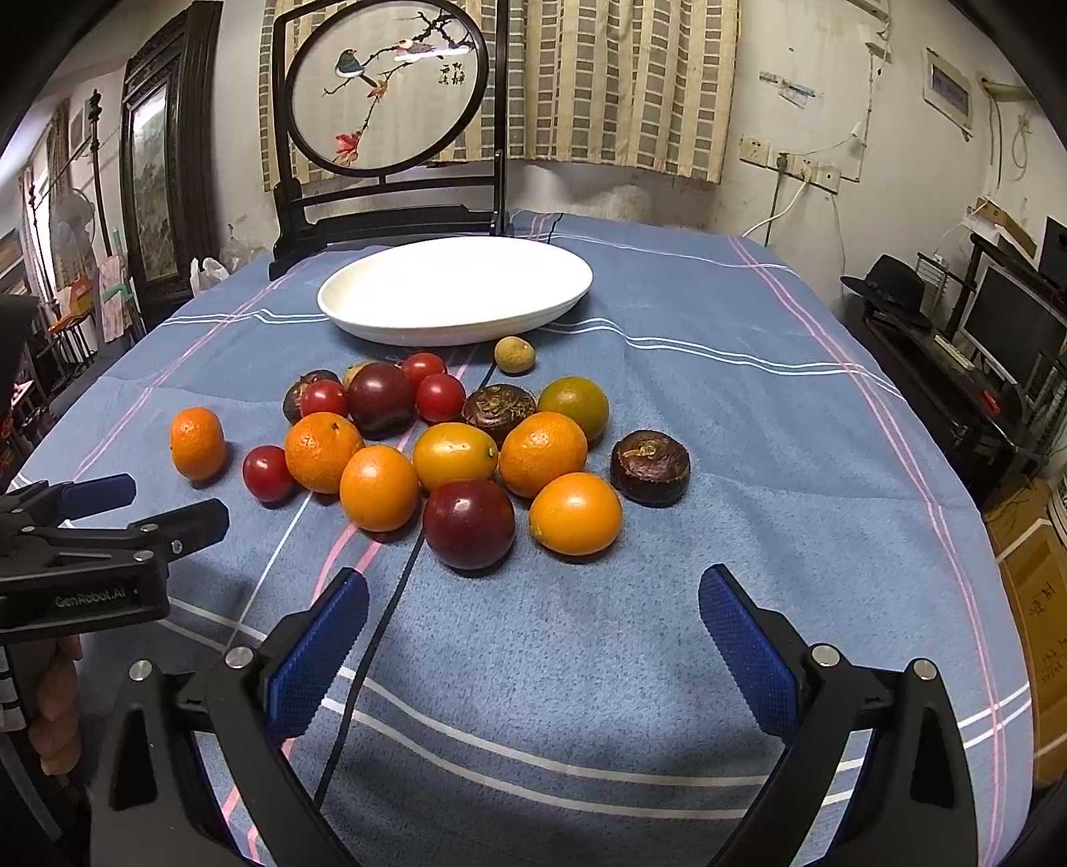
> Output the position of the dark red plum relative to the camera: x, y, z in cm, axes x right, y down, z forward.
(-2.6, 2.7, 15.5)
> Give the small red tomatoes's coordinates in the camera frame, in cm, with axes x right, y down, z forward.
(-5.4, -3.2, 22.9)
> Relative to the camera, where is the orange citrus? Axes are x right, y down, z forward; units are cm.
(1.6, 2.4, 16.2)
